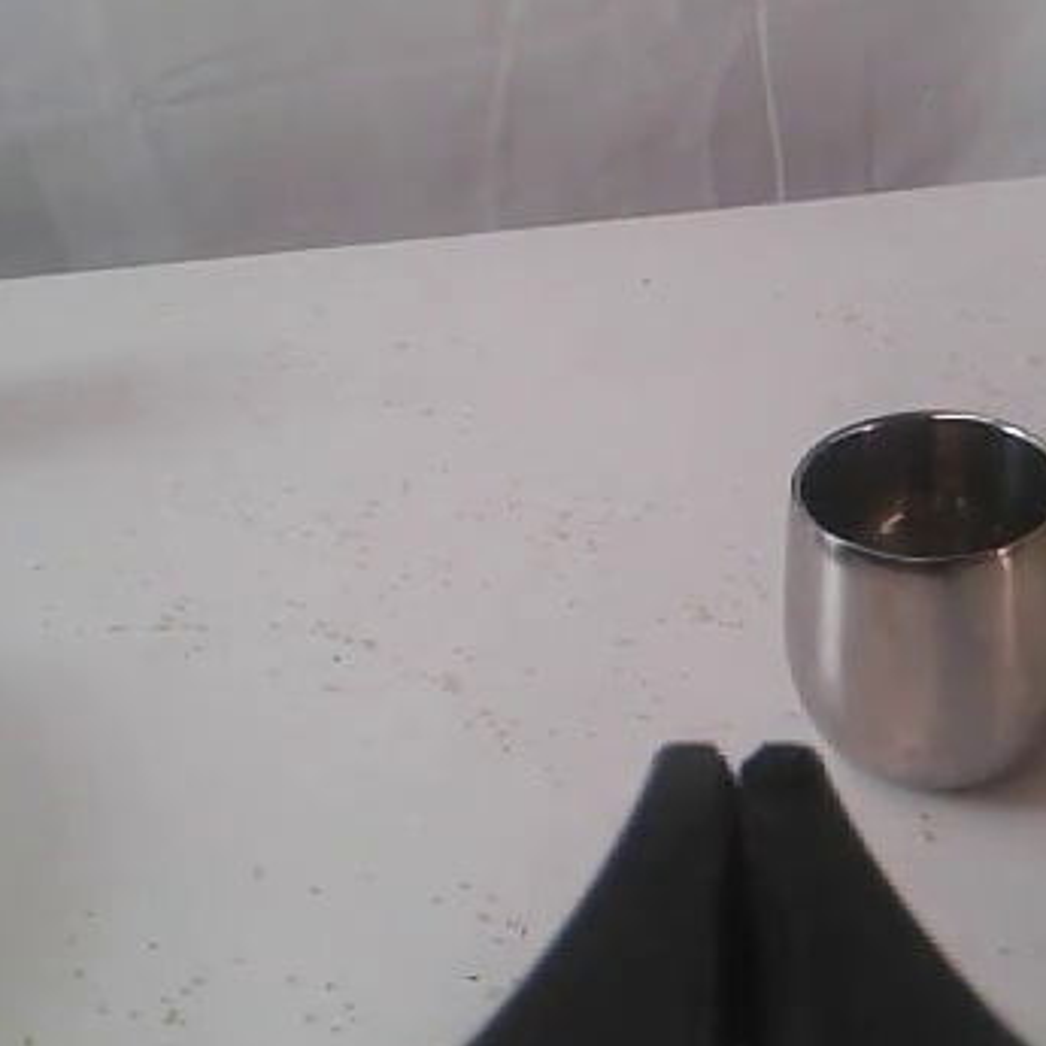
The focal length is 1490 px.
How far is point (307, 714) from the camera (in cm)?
41.2
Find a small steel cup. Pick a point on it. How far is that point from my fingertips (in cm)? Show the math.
Where the fingertips would meet: pixel (735, 852), depth ≈ 12.0 cm
Small steel cup: pixel (932, 529), depth ≈ 39.2 cm
Ahead = object depth - fingertip depth = 39.2 - 12.0 = 27.2 cm
Right of the fingertips ≈ 5.5 cm
Down from the fingertips ≈ -1.2 cm
Total distance = √(ahead² + right² + down²) = √(27.2² + 5.5² + (-1.2)²) = 27.8 cm
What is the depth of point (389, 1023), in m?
0.321
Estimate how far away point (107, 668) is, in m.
0.440
